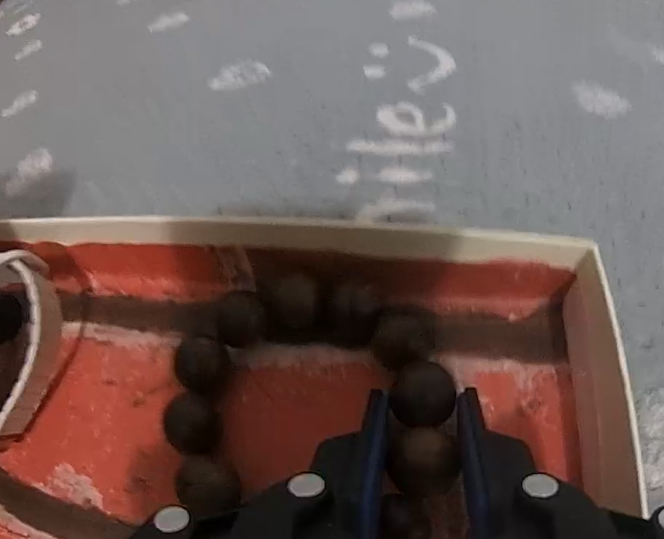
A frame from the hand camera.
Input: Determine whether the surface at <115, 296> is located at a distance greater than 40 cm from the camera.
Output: No
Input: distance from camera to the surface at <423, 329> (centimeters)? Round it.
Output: 13 cm from the camera.
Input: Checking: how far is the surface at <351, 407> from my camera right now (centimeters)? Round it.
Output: Its depth is about 13 cm.
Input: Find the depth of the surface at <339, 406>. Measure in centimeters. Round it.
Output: It's roughly 13 cm from the lens.
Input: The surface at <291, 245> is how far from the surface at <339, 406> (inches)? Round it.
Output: Just about 2 in.
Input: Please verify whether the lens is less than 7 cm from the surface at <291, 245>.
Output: No
